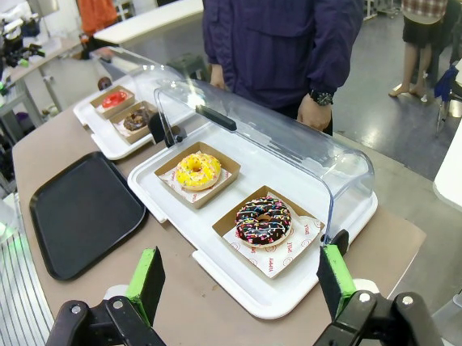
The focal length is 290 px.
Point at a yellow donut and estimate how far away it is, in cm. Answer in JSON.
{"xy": [198, 170], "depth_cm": 60.4}
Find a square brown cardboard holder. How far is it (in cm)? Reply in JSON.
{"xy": [229, 163], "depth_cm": 60.4}
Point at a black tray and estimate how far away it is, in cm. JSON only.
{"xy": [85, 211], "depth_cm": 57.6}
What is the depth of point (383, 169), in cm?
176.1
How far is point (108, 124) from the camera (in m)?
0.831
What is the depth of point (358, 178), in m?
0.383
